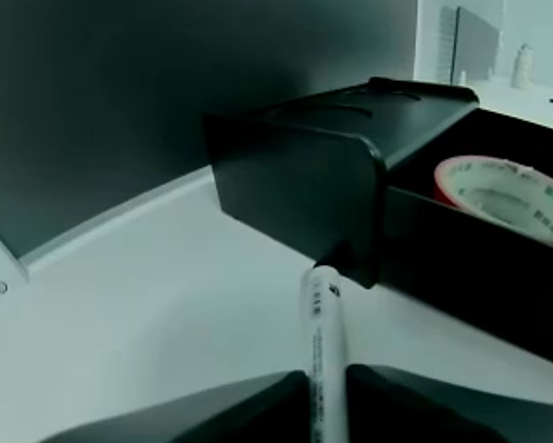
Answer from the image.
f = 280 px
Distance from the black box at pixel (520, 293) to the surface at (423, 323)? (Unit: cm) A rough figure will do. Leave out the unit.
5
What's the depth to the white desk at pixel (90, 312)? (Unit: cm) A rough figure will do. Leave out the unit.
15
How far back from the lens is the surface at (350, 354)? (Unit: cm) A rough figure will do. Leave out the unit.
11
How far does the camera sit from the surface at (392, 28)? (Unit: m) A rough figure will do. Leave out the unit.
0.39
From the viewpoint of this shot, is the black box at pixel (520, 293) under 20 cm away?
Yes.
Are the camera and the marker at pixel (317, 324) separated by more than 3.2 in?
Yes.
